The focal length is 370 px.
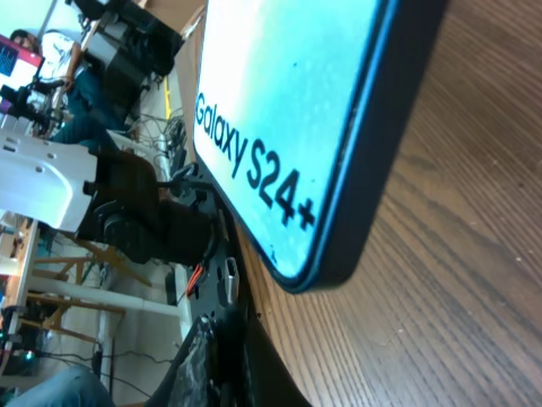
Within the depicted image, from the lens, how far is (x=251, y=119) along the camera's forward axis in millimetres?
66

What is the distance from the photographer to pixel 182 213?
366 millimetres

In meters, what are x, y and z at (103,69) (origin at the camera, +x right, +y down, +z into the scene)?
(-1.599, -1.277, 3.343)

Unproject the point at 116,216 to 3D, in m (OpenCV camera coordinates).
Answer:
(-0.131, 0.011, 0.300)

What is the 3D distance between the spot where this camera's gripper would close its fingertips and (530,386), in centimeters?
18.4

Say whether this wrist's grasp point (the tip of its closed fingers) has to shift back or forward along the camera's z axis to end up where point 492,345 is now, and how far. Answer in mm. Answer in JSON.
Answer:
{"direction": "forward", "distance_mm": 120}

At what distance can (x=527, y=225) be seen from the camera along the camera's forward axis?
22.2cm

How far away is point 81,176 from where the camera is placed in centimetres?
28.6

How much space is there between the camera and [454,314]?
23.3 cm

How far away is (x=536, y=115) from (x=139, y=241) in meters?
0.307

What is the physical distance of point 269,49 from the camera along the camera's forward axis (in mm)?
61

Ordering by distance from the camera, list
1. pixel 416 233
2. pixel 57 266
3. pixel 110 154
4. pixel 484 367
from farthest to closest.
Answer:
pixel 57 266 → pixel 110 154 → pixel 416 233 → pixel 484 367

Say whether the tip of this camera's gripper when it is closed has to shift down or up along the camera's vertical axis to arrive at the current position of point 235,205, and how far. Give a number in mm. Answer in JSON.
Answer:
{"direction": "up", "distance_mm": 34}

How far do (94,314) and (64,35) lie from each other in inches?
100.23

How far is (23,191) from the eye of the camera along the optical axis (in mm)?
270

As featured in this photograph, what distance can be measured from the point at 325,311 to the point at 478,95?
0.639ft

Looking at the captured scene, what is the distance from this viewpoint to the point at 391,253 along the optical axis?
0.904ft

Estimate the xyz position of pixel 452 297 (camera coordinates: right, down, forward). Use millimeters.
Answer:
(112, 59, 237)

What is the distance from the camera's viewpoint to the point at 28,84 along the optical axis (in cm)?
223.3

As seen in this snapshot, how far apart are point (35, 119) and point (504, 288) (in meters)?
2.611

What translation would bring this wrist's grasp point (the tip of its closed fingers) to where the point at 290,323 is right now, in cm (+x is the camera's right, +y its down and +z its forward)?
(2.5, 6.9, 22.5)

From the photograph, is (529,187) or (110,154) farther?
(110,154)

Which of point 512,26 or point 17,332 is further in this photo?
point 17,332

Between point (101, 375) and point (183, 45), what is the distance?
2.380m

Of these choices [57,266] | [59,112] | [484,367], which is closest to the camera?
[484,367]

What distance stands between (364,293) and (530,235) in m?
0.110

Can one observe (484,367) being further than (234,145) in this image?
Yes
